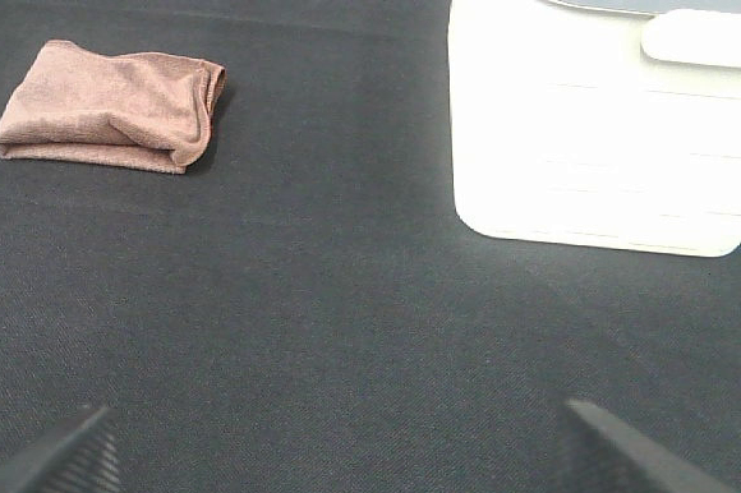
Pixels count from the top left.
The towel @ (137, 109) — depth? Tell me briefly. It's about 49.1 centimeters away.
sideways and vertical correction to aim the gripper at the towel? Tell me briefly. Go 14.1 centimeters to the left and 2.2 centimeters up.
